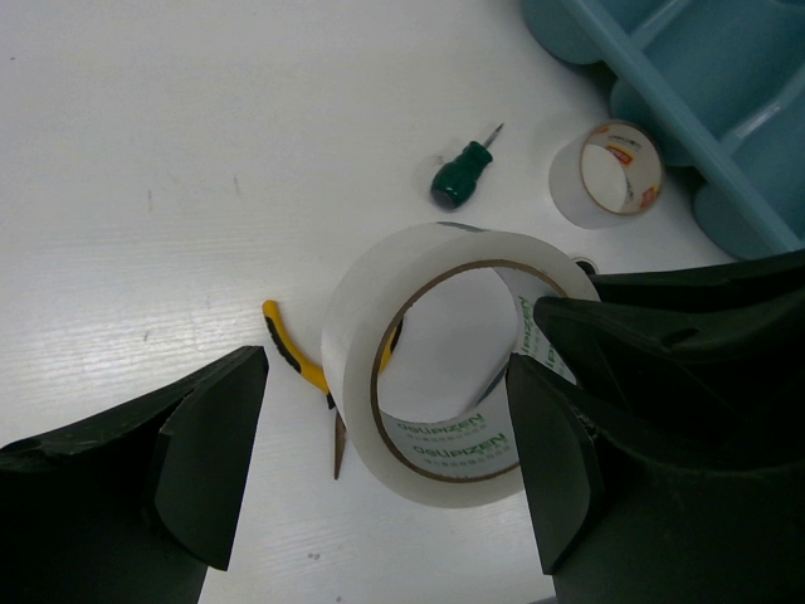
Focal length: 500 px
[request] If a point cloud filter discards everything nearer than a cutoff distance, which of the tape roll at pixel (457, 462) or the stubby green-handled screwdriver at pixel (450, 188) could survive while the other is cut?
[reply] The stubby green-handled screwdriver
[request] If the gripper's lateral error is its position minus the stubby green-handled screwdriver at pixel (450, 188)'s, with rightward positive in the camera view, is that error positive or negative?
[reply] Negative
